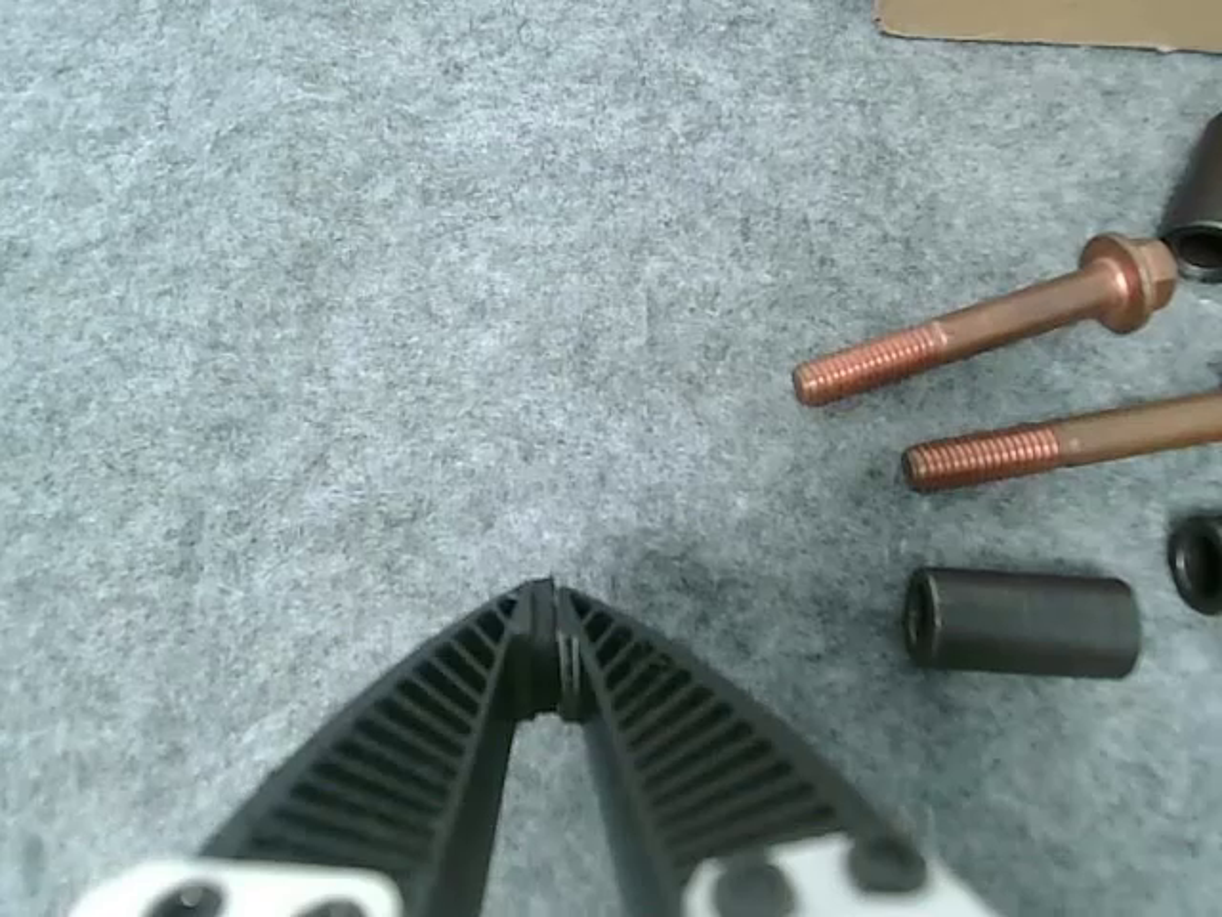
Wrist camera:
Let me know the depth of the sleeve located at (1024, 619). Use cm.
It's about 14.4 cm away.
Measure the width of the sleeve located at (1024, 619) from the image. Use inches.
It measures about 0.7 in.
